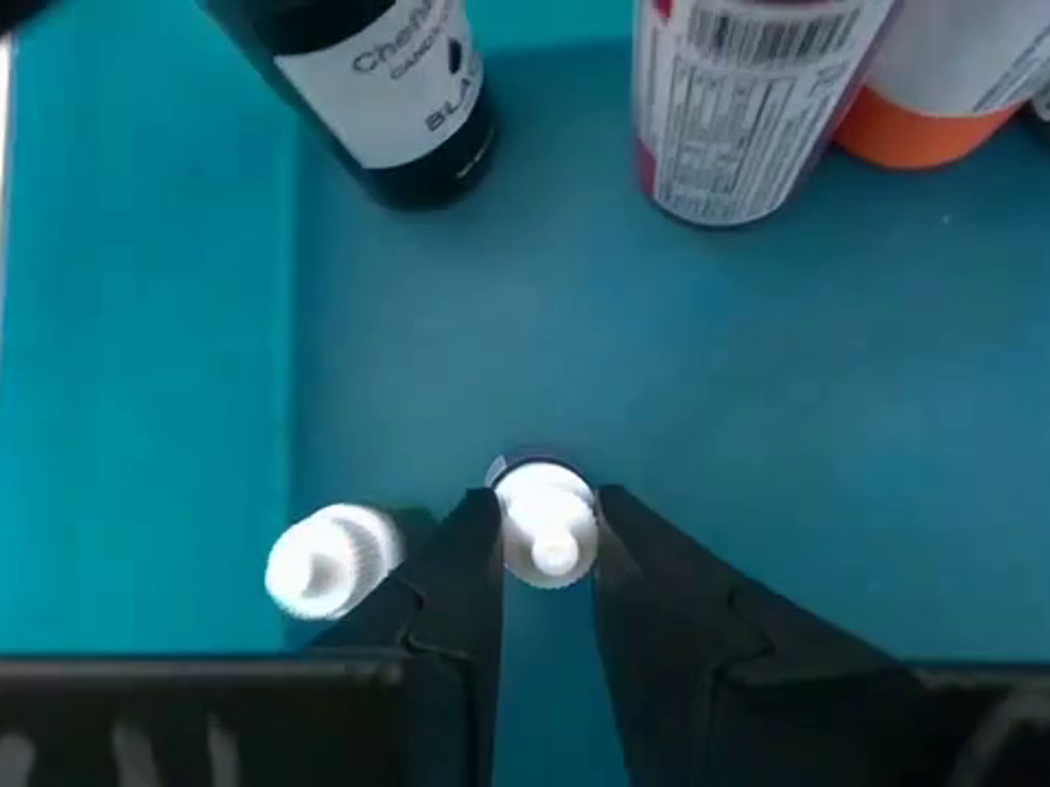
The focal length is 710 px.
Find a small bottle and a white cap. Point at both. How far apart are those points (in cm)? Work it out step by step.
Small bottle: pixel (368, 62), depth ≈ 9.8 cm
White cap: pixel (335, 556), depth ≈ 10.4 cm
Gap in the image plane ≈ 7.0 cm
Depth gap = 10.4 − 9.8 = 0.6 cm
Straight-line distance = √(gap in the image plane² + depth gap²) = √(7.0² + 0.6²) = 7.0 cm
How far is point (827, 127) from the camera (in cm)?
10.7
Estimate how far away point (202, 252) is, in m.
0.125
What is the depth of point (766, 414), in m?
0.134
